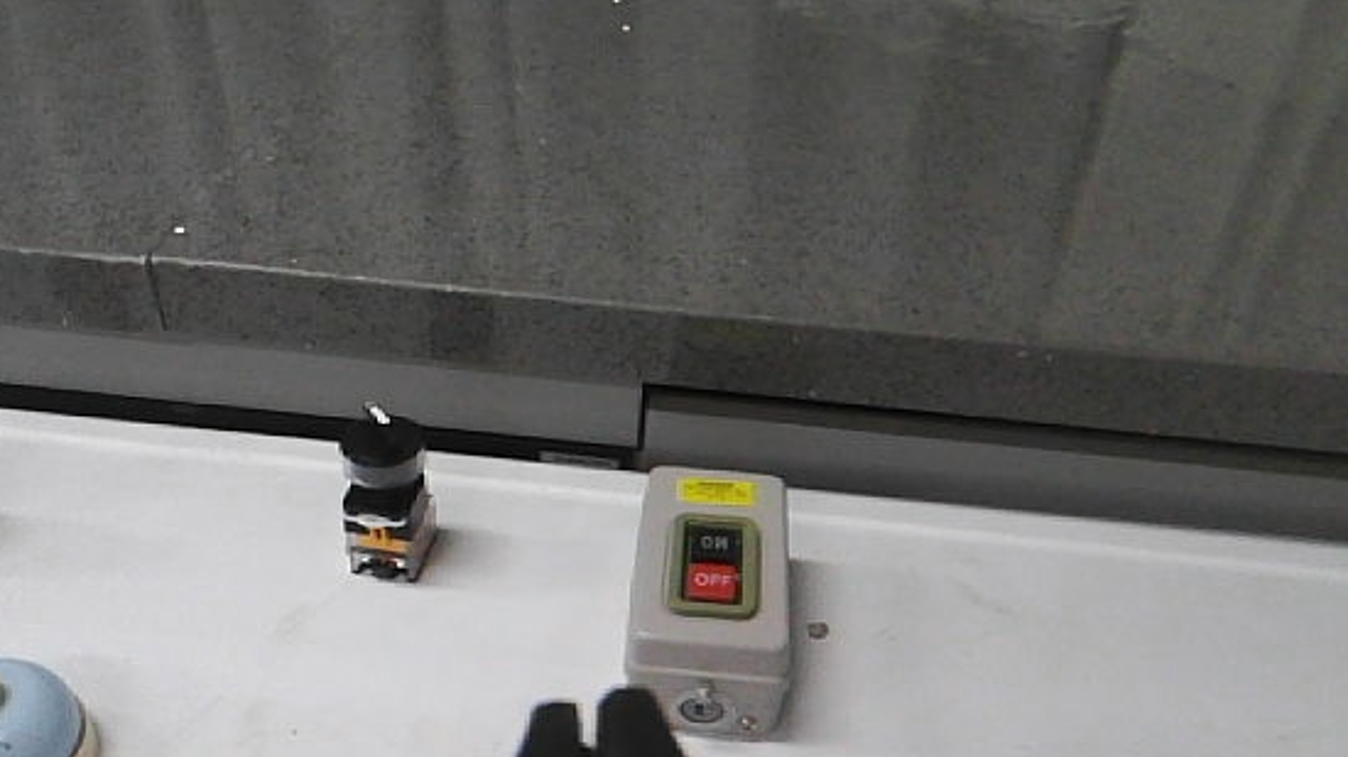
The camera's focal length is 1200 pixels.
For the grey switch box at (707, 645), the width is 6 cm.
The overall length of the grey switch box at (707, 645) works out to 11 cm.
